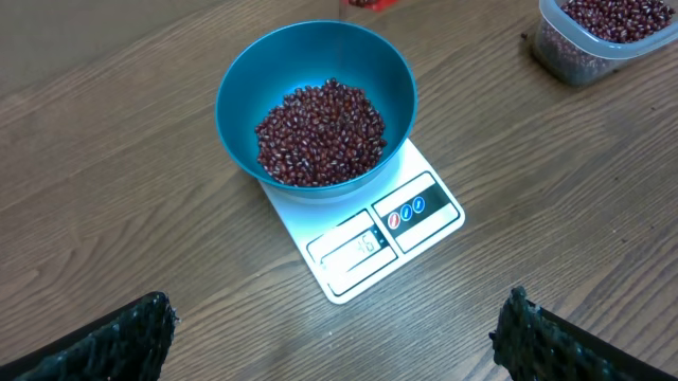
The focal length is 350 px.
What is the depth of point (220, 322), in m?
0.319
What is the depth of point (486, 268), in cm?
32.3
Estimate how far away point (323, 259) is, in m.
0.317
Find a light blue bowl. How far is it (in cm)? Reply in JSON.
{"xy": [315, 101], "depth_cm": 34.4}
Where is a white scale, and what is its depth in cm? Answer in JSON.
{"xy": [366, 238], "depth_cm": 32.2}
